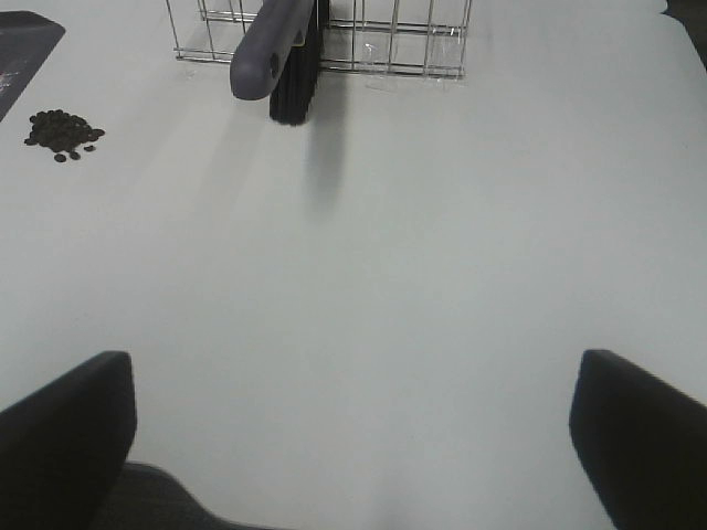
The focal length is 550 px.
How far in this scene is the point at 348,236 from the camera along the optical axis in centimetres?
44.1

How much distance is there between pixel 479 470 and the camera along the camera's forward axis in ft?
1.089

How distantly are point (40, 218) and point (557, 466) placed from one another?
423mm

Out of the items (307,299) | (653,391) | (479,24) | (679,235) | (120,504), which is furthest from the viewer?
(479,24)

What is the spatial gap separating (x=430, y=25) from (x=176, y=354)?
1.456ft

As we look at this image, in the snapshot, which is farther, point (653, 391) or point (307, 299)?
point (307, 299)

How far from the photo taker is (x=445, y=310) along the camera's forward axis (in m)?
0.399

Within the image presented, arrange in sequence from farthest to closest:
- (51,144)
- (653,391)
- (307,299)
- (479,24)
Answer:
1. (479,24)
2. (51,144)
3. (307,299)
4. (653,391)

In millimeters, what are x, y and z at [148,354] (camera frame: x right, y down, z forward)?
(-139, 74, 378)

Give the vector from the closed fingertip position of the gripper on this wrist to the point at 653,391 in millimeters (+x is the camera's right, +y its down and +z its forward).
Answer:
(52, -6, -23)

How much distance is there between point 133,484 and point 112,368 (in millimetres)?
262

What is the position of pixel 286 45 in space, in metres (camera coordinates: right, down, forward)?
(-0.047, -0.139, 0.386)

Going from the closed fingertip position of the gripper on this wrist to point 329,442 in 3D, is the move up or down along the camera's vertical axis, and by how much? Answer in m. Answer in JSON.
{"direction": "down", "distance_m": 0.090}

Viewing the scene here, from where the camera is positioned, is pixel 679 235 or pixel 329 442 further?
pixel 679 235

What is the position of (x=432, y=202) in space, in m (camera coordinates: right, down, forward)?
(0.066, -0.037, 0.464)

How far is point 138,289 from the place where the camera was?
1.346 ft

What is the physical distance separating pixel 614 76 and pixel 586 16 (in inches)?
4.53

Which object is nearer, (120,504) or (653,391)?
(653,391)

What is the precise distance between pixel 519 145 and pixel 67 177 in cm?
40.0

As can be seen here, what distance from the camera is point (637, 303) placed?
1.324 feet

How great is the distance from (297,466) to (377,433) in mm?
52

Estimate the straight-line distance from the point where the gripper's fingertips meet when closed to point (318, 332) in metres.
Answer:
0.270

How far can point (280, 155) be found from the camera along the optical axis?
0.499 m

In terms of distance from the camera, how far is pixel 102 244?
1.430 feet

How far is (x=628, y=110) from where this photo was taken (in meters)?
0.537

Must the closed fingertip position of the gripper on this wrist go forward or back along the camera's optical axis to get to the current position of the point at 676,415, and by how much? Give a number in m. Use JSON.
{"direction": "back", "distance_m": 0.031}

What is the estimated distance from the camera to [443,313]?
398 millimetres
